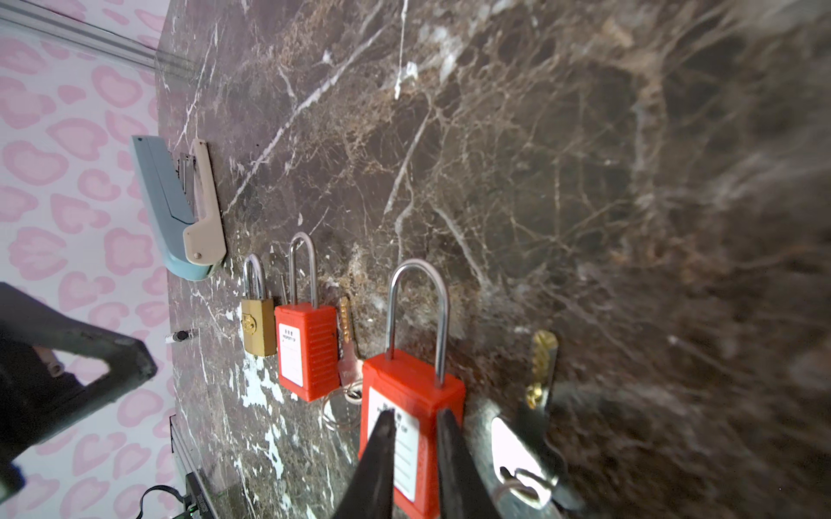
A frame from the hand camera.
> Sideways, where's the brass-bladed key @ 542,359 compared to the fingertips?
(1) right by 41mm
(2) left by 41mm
(1)
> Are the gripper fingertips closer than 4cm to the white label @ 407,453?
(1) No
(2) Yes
(2)
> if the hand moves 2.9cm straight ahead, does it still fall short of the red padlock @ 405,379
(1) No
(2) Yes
(1)
